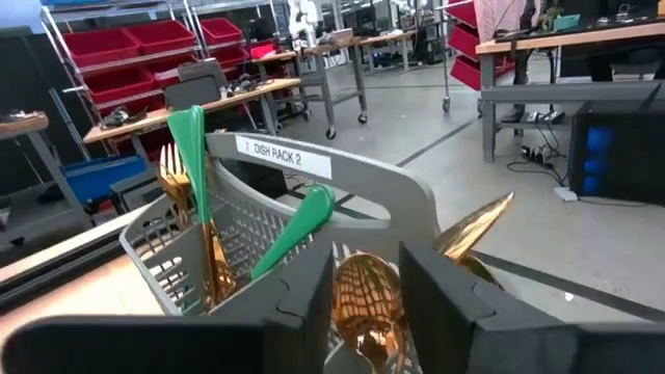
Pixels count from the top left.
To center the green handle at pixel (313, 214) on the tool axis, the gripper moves 23 mm left and 29 mm down.
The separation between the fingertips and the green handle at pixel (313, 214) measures 93 mm.
